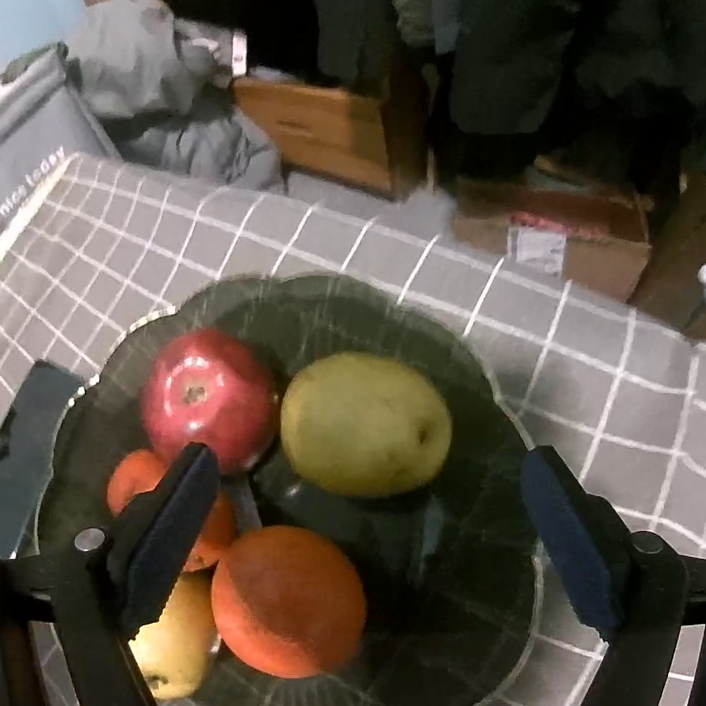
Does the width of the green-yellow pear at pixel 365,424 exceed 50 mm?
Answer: Yes.
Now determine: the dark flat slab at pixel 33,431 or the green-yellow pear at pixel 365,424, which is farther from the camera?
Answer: The dark flat slab.
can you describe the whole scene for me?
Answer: a gripper is held over a dark, see-through bowl with several pieces of fruit in it, sitting on a grey cloth with white grid lines. behind the table there's a cardboard box, some wooden furniture and a pile of grey fabric, with dark clothes hanging above.
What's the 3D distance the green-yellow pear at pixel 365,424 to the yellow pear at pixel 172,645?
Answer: 126 mm.
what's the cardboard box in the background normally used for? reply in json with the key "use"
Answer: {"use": "storing or shipping things"}
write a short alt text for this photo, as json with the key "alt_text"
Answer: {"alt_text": "robot gripper above a dark glass bowl of fruit on a grey checked tablecloth"}
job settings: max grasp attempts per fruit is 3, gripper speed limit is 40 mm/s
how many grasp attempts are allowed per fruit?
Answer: 3 attempts
